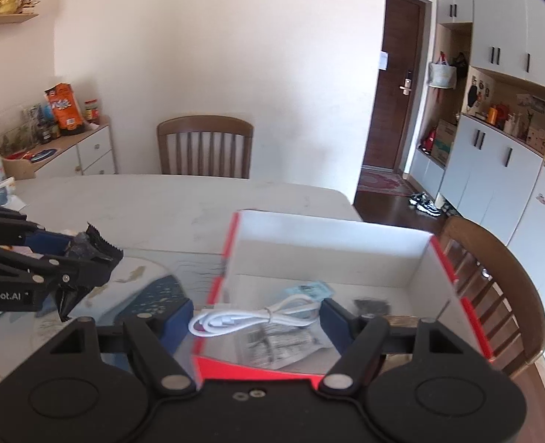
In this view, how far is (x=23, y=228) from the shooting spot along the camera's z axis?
136 millimetres

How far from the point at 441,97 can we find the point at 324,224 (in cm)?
287.8

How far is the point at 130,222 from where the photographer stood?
19.14 inches

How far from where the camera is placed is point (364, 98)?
3.762 ft

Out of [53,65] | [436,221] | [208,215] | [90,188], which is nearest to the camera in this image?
[208,215]

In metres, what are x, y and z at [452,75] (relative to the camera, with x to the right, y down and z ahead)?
(1.819, -1.488, 2.037)

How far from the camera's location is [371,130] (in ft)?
9.063

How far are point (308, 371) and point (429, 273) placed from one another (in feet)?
0.682

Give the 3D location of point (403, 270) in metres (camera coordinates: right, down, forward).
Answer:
(0.197, 0.071, 0.373)

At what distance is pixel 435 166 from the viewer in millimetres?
2307

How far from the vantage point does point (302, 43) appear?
1.010 meters

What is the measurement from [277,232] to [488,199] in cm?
202.4

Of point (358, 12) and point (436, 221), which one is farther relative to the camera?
point (436, 221)

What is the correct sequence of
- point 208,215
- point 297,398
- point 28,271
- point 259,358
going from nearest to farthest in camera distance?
point 297,398 → point 28,271 → point 259,358 → point 208,215

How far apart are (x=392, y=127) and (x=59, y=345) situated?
322.2 cm

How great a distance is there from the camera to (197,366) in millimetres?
178

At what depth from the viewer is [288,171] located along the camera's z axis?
1.342m

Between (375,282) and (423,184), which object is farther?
(423,184)

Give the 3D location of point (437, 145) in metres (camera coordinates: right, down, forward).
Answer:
(1.597, -0.751, 2.245)

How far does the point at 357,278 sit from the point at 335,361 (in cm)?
13.9

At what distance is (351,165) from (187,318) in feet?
4.378

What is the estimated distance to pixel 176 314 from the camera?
107 millimetres

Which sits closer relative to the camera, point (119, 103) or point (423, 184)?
point (119, 103)
